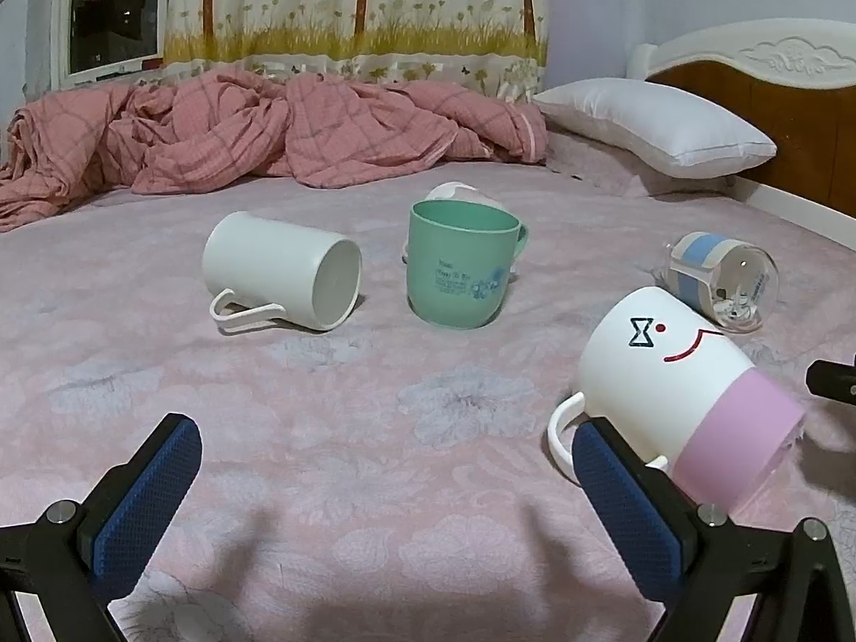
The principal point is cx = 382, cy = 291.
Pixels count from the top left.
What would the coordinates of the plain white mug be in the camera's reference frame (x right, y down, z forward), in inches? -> (-2.9, -0.3, 12.4)
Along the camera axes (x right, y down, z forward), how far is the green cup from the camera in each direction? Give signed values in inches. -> (2.3, -0.7, 12.8)
